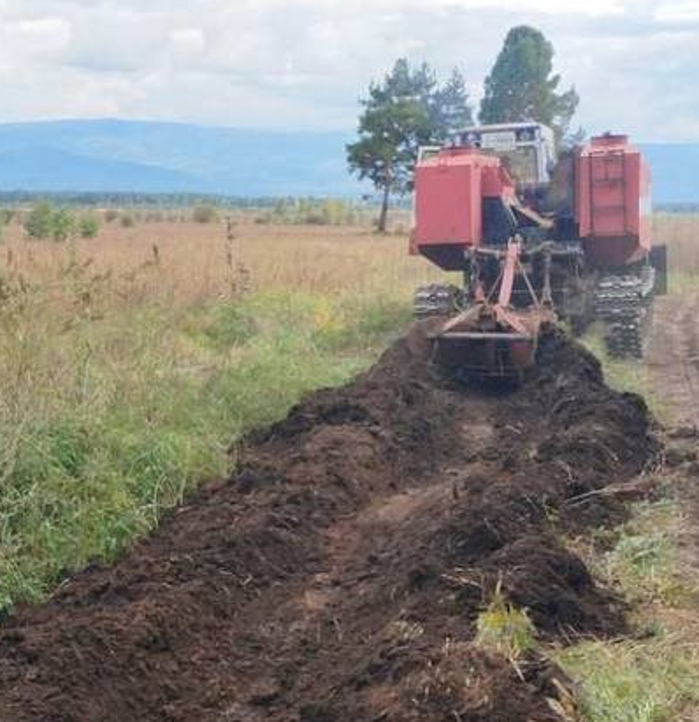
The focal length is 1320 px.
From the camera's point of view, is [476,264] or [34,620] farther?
[476,264]

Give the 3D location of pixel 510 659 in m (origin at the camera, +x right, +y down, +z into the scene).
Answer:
(0.56, 1.05, 4.77)

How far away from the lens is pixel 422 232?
1569 centimetres

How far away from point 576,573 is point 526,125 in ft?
39.7

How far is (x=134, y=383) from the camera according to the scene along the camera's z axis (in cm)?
1042

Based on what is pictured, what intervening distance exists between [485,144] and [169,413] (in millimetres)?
9125

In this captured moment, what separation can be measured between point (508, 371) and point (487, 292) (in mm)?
1921

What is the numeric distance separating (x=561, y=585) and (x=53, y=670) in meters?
2.68

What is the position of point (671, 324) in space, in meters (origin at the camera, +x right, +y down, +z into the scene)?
(5.36, -0.63, 22.67)

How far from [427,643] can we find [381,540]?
9.99ft

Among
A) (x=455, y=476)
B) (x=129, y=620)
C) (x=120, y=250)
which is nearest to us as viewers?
(x=129, y=620)

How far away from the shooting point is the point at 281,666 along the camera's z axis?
6.51 metres

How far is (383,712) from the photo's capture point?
481 centimetres

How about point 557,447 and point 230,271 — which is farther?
point 230,271

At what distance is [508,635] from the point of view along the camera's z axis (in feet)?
17.0

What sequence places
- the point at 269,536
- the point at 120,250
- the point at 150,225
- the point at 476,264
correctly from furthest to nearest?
the point at 150,225 → the point at 120,250 → the point at 476,264 → the point at 269,536

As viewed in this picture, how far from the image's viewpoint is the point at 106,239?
1385 inches

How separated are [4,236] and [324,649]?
127 feet

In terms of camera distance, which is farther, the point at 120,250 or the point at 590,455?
the point at 120,250

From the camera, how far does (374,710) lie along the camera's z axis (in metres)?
4.91

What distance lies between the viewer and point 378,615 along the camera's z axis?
22.8ft

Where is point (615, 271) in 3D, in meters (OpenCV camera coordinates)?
(3.74, -1.28, 19.08)

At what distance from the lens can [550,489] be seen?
9.02m
